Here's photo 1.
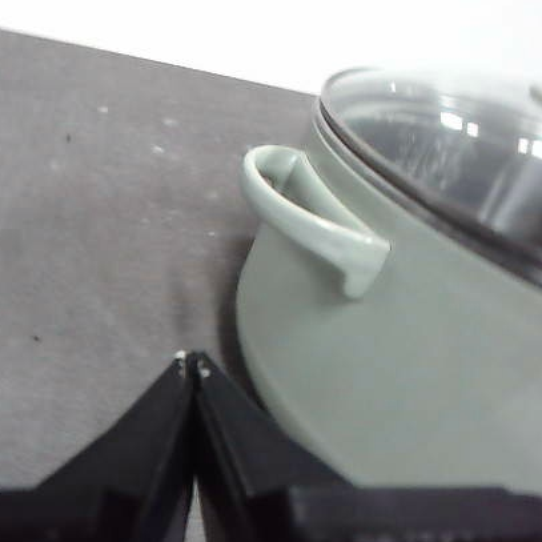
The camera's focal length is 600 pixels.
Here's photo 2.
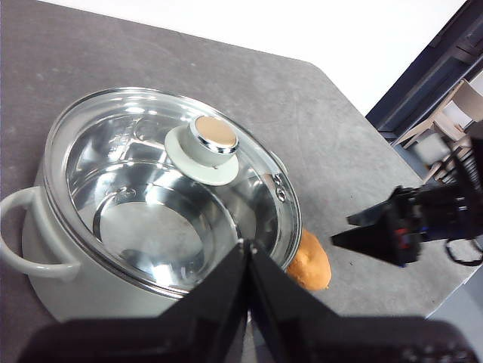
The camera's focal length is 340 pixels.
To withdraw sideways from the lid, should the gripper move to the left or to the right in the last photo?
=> right
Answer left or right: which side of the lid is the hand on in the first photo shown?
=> left
